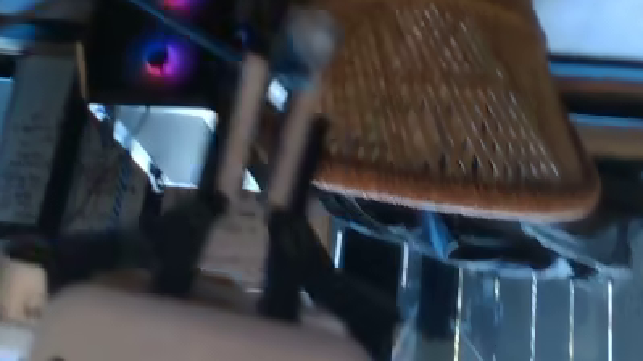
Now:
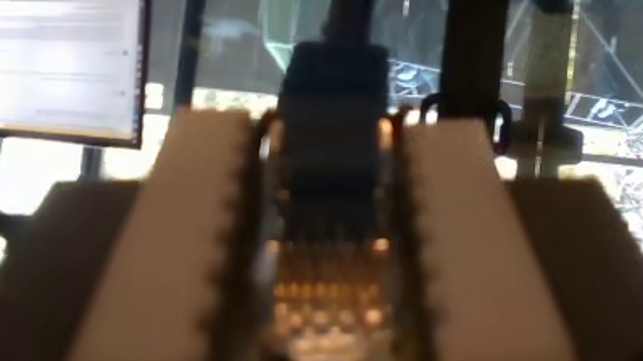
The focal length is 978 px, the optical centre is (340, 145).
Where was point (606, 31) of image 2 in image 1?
[486, 352]
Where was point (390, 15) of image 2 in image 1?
hidden
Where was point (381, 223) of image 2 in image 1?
on the gripper
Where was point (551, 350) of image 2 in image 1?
on the gripper
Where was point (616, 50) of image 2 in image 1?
out of view
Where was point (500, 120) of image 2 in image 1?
out of view
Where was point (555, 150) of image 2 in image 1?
out of view
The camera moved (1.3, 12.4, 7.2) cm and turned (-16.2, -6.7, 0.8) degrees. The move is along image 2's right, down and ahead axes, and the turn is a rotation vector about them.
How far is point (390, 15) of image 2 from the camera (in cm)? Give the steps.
Match in image 1: hidden, so can't triangulate
Estimated depth ~ 310.5 cm
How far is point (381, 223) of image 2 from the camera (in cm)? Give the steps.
Match in image 1: it moves with the camera, so can't triangulate
Estimated depth ~ 10.8 cm
